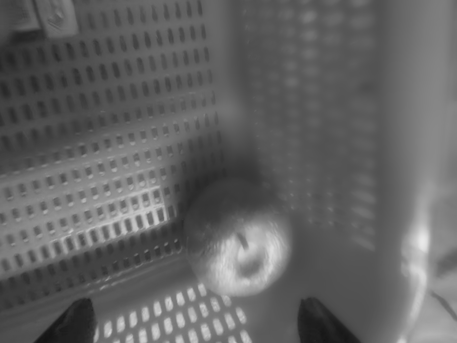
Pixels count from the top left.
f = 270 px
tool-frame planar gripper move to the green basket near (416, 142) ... Right 8.2 cm / up 4.7 cm.
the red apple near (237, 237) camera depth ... 13.2 cm.
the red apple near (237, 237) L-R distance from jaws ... Right 2.0 cm.
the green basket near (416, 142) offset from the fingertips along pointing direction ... 3.1 cm.
